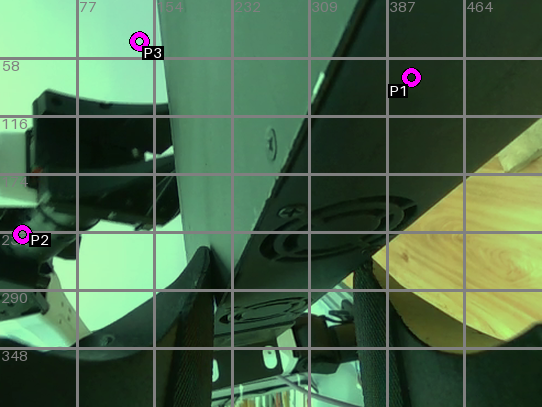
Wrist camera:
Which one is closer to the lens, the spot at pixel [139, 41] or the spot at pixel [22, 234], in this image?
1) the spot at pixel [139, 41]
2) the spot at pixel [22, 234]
2
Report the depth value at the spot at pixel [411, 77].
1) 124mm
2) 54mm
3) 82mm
2
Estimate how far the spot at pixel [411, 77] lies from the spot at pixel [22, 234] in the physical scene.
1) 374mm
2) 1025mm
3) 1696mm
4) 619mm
1
